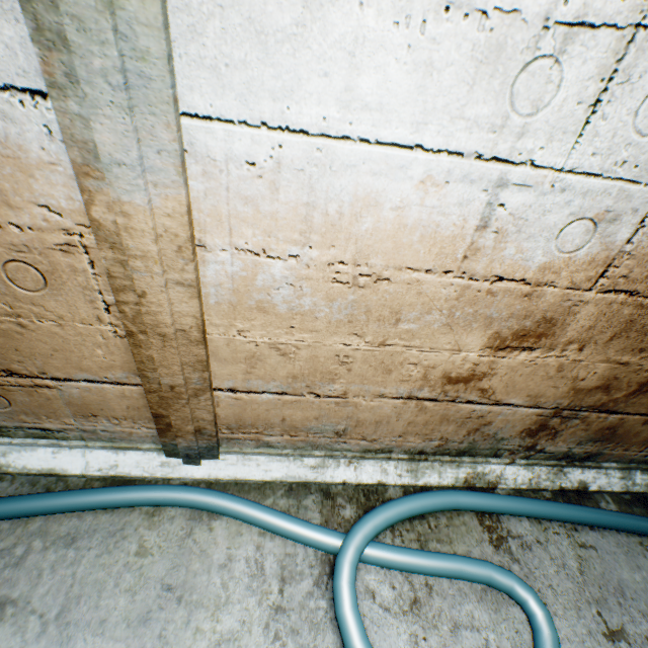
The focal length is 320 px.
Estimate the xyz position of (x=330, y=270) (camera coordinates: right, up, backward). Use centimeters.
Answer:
(2, 17, -103)

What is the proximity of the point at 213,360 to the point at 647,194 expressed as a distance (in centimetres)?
147

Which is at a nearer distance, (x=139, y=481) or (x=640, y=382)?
(x=640, y=382)

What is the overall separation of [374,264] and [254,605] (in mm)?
1426

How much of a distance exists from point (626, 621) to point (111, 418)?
2465 millimetres

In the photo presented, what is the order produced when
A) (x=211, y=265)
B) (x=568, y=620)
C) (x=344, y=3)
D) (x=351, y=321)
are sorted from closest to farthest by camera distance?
(x=344, y=3) < (x=211, y=265) < (x=351, y=321) < (x=568, y=620)

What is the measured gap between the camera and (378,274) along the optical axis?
1.04 meters

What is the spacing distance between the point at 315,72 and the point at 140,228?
1.89 feet

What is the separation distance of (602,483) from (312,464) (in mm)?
1700

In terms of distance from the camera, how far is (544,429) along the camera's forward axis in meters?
1.63

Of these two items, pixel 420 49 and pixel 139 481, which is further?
pixel 139 481

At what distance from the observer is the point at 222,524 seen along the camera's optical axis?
1.52 metres

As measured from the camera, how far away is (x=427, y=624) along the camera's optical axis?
1.34 meters

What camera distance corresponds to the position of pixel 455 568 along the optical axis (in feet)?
4.69

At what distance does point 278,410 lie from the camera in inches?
57.7

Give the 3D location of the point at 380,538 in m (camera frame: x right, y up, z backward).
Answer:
(0.27, -1.03, -1.56)

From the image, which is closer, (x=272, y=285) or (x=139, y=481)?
(x=272, y=285)

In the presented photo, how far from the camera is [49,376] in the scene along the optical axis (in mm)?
1280

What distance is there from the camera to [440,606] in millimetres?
1388

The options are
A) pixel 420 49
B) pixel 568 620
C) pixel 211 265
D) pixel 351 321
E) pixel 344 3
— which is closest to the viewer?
pixel 344 3

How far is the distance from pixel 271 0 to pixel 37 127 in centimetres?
61

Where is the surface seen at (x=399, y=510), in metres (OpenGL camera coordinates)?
(0.35, -0.87, -1.52)

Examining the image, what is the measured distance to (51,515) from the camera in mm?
1456
